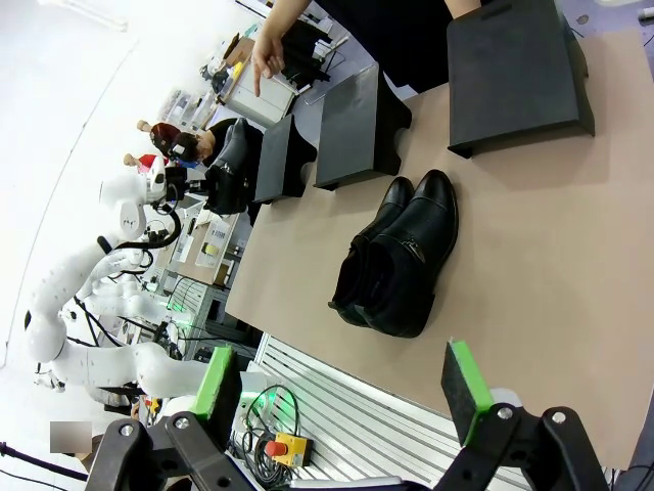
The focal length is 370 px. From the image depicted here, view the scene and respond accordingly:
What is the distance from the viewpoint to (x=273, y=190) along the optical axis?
104.8 centimetres

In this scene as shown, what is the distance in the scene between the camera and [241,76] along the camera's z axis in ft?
11.541

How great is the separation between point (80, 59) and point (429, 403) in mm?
5685

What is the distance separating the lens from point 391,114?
70.9 centimetres

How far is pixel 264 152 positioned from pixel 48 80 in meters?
4.809

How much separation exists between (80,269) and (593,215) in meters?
1.035

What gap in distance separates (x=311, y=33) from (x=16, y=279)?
4599 mm

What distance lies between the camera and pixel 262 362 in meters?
1.166

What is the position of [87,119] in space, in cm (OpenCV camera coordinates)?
(-325.2, -180.3, 405.7)

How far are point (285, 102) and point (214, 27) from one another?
2274 mm

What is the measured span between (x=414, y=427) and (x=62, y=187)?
508.9 cm

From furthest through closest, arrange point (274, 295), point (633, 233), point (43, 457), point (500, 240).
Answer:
point (43, 457), point (274, 295), point (500, 240), point (633, 233)

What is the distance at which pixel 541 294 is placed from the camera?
15.25 inches

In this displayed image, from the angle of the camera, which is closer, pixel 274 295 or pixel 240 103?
pixel 274 295

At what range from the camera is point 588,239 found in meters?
0.355

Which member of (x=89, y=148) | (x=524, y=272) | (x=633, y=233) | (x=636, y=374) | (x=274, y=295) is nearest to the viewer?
(x=636, y=374)

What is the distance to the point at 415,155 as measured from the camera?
685mm

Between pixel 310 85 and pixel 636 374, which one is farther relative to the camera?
pixel 310 85

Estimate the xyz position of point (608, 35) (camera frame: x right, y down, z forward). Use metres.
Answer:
(0.429, -0.332, 0.375)

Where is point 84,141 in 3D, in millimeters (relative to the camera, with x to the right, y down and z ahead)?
(-3274, -1490, 4088)

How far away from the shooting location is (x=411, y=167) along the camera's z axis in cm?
68.3

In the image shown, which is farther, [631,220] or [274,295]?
[274,295]

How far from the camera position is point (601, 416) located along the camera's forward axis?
272 millimetres
